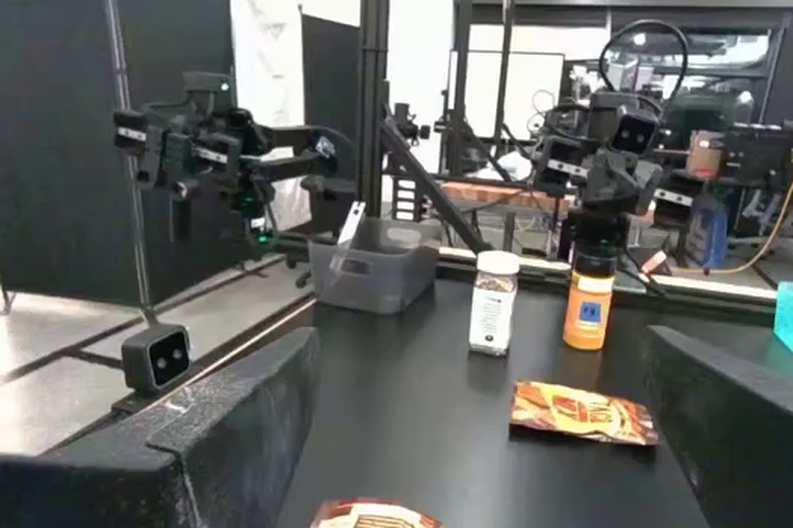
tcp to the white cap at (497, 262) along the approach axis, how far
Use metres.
Looks like 0.394 meters.
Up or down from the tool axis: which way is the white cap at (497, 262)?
Go down.
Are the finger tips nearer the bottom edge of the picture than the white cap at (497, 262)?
Yes.
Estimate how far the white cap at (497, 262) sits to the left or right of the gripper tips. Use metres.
Best guess: 0.043 meters to the right.
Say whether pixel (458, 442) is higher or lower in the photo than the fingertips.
In the photo, pixel (458, 442) appears lower than the fingertips.
